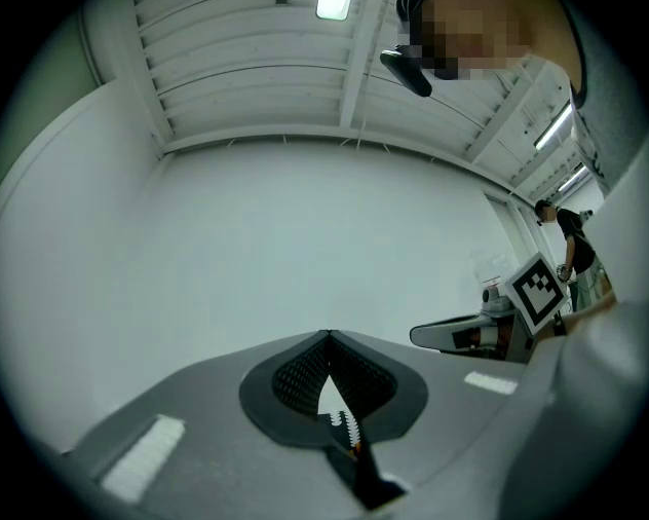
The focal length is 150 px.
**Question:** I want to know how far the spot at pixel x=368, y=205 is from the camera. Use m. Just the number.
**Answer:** 1.063

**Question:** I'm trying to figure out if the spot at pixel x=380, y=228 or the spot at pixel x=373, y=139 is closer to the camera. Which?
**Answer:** spot at pixel x=380, y=228

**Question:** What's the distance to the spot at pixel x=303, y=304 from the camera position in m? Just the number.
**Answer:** 0.749

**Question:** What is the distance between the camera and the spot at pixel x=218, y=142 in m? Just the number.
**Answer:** 1.177

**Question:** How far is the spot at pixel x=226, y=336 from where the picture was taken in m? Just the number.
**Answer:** 0.629

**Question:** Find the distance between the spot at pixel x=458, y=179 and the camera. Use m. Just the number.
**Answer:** 1.519

